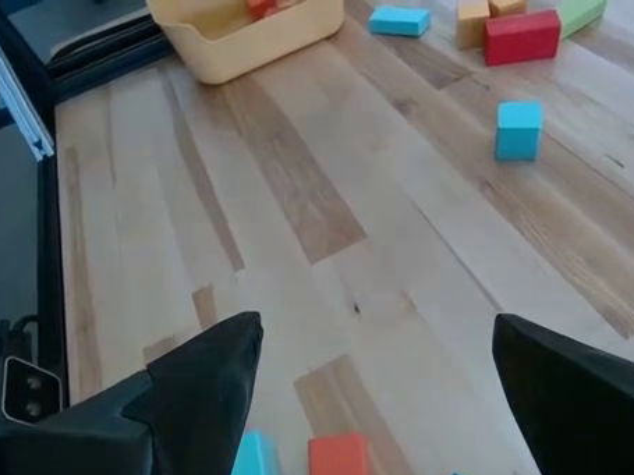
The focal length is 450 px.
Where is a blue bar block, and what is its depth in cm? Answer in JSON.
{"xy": [519, 119], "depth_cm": 33.1}
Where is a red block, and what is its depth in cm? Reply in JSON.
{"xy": [521, 35], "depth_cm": 40.0}
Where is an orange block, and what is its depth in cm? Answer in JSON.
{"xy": [336, 453], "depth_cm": 22.9}
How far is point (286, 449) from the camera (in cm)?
25.3
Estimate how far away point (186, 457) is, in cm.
6.9
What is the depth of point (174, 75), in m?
0.551
